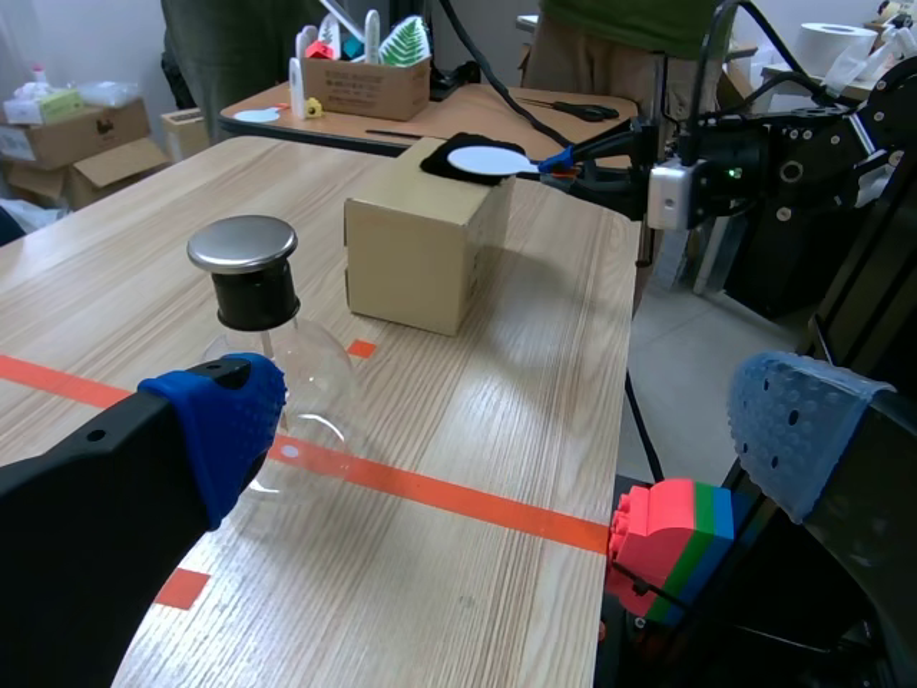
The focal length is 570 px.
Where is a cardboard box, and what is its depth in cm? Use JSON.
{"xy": [424, 235], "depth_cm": 42.4}
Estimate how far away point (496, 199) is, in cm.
48.9
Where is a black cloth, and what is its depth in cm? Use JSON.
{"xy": [437, 165], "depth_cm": 48.0}
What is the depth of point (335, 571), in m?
0.301
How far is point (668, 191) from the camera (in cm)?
41.3
